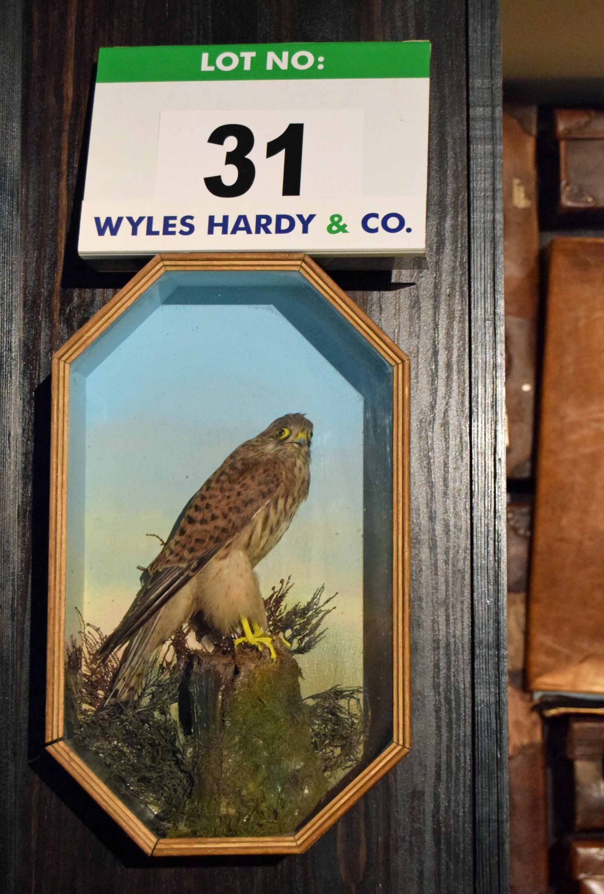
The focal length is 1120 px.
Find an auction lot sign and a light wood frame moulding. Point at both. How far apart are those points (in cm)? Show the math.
Auction lot sign: at (258, 148), depth: about 97.4 cm
Light wood frame moulding: at (59, 560), depth: about 92.4 cm
Gap in the image plane: about 38.9 cm
Depth gap = 97.4 - 92.4 = 5.0 cm
Distance = sqrt(gap in the image plane^2 + depth gap^2) = sqrt(38.9^2 + 5.0^2) = 39.2 cm
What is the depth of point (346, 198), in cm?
96.2
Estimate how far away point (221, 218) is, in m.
0.963
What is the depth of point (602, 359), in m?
1.155
